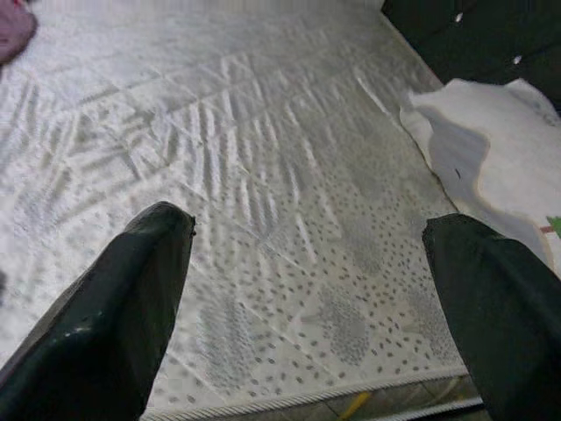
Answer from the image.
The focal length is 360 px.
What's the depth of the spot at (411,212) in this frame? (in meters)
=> 0.675 m
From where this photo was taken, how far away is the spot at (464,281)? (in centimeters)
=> 8.3 cm
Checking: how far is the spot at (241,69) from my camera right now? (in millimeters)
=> 820 mm
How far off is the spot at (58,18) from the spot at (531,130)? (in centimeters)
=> 97.7 cm
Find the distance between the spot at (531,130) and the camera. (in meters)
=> 0.685 m
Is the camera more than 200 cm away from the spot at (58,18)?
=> Nope
